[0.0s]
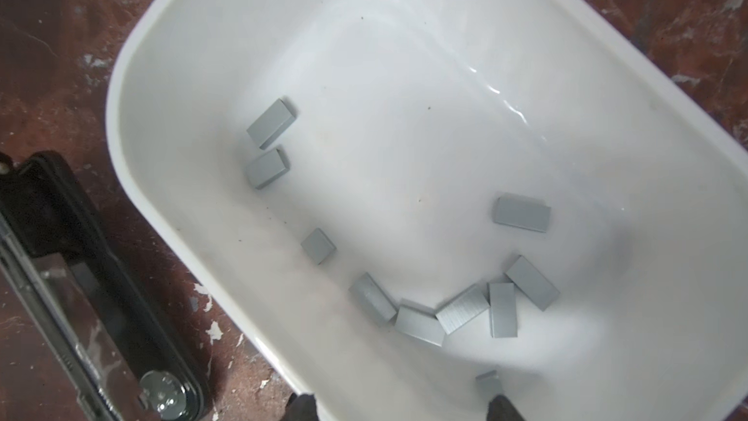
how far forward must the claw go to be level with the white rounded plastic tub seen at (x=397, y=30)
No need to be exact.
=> 15 cm
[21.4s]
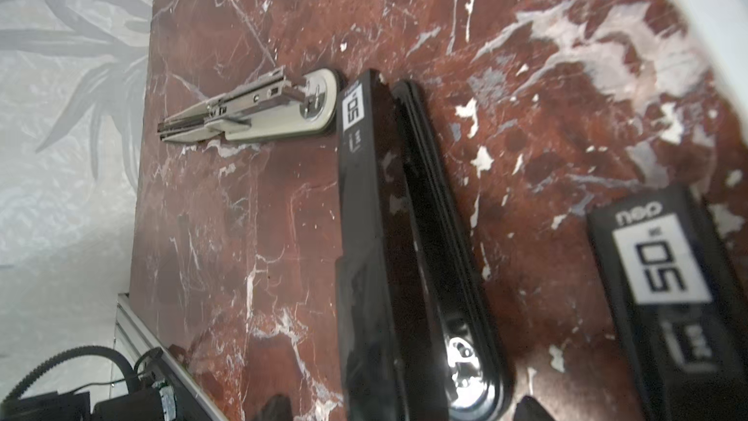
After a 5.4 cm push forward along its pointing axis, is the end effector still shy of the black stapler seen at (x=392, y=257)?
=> no
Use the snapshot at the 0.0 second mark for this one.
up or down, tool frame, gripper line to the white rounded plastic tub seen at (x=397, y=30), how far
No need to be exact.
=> 10 cm up
